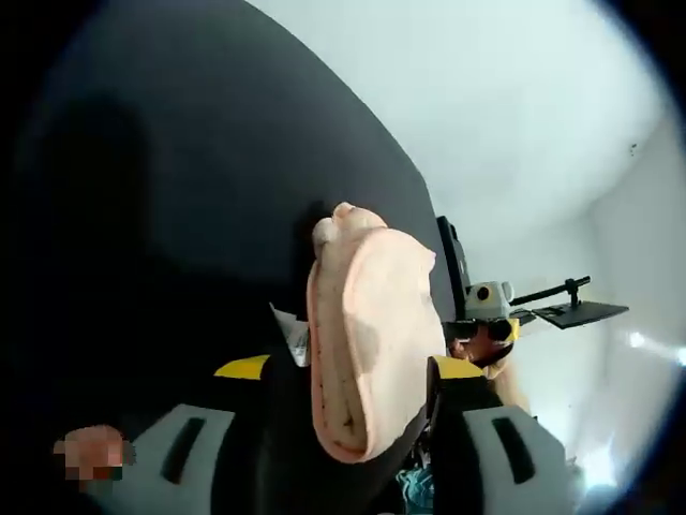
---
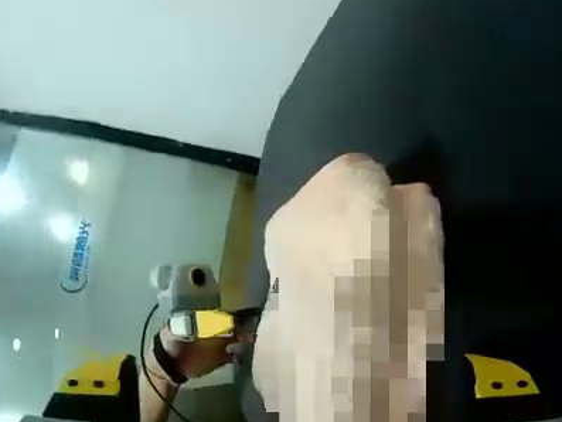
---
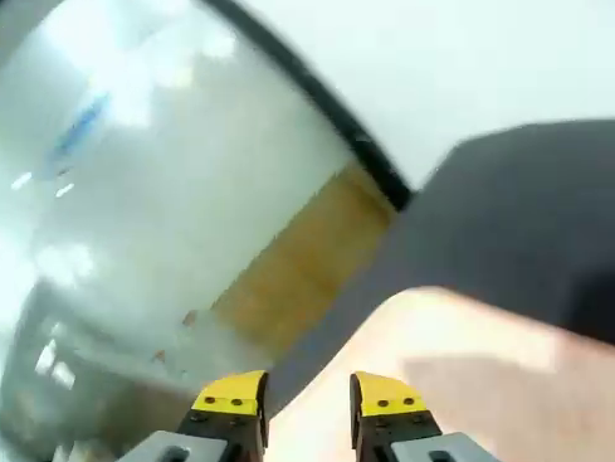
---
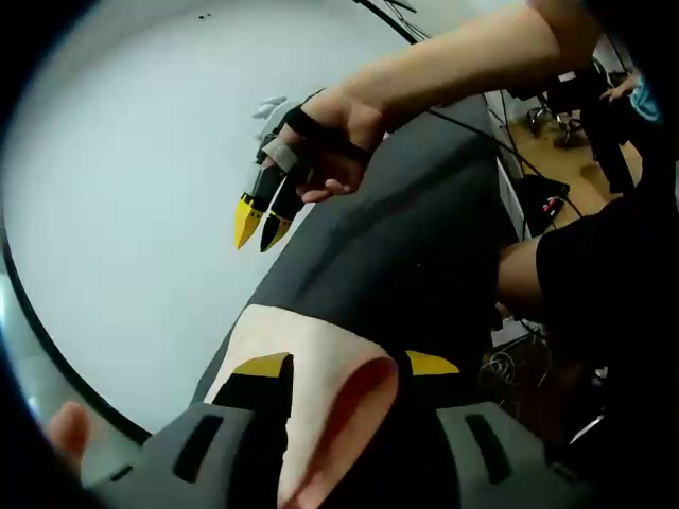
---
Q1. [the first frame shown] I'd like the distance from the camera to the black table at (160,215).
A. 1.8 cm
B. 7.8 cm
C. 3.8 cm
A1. B. 7.8 cm

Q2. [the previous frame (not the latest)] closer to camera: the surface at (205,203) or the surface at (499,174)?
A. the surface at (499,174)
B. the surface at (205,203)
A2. A. the surface at (499,174)

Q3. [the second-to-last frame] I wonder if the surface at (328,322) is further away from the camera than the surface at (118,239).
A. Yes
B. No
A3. B. No

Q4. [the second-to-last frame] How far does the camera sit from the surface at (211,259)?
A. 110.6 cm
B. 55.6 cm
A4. B. 55.6 cm

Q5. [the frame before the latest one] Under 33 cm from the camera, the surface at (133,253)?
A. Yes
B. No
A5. B. No

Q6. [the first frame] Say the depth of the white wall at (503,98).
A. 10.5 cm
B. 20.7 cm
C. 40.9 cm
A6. C. 40.9 cm

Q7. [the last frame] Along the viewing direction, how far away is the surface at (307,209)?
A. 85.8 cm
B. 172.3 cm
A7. A. 85.8 cm

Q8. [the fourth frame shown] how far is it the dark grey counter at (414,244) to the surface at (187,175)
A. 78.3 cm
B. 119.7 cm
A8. A. 78.3 cm

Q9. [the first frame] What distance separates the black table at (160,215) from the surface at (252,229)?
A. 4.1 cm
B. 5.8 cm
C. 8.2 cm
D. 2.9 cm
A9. B. 5.8 cm

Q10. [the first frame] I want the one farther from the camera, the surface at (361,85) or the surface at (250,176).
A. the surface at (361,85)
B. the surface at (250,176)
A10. A. the surface at (361,85)

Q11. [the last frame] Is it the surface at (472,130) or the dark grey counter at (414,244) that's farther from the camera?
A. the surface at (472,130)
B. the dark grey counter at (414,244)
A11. A. the surface at (472,130)

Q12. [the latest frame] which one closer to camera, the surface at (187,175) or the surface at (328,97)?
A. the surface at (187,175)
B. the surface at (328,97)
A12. B. the surface at (328,97)

